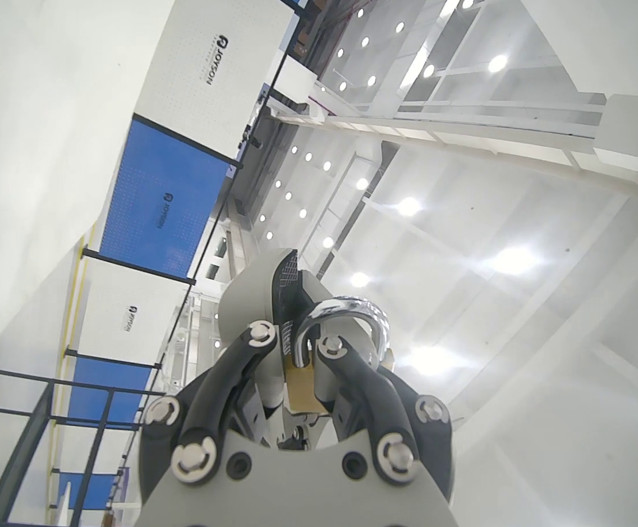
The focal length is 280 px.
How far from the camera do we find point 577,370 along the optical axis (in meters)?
5.058

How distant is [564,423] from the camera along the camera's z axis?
5065mm

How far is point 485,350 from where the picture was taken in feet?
21.355

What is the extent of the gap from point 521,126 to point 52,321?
8.471m

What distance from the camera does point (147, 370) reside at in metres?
3.758

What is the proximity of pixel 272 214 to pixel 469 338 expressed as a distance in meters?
9.271

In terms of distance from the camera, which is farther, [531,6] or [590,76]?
[590,76]

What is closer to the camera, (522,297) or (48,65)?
(48,65)

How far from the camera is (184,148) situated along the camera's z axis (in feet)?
8.393

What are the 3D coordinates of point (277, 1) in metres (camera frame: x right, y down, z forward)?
(-0.318, -2.049, 2.108)

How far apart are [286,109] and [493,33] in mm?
7294

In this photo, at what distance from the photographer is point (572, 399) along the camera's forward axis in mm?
5031

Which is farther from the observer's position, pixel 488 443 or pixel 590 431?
pixel 488 443

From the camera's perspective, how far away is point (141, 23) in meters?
0.299

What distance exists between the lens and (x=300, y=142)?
1194.7cm

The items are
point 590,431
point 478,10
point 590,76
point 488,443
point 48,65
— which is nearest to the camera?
point 48,65

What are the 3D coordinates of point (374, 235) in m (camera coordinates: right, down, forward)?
(1.773, -0.887, 8.974)

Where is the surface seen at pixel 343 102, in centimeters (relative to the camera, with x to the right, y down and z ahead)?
(84.6, -560.1, 973.1)

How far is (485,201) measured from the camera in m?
6.941

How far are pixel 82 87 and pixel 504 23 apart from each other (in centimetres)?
1012.6

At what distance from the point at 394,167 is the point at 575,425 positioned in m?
7.721

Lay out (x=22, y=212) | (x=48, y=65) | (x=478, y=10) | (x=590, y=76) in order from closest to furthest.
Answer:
(x=48, y=65)
(x=22, y=212)
(x=590, y=76)
(x=478, y=10)

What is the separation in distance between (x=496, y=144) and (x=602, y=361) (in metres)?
4.646
